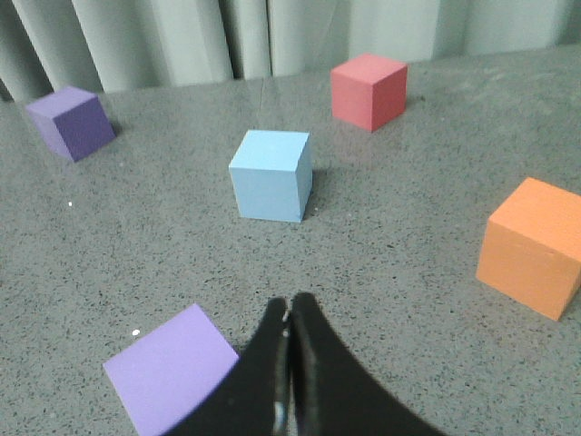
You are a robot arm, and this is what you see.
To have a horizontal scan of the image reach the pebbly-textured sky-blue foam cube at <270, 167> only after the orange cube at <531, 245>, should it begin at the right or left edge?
Right.

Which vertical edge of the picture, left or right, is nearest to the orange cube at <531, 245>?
Right.

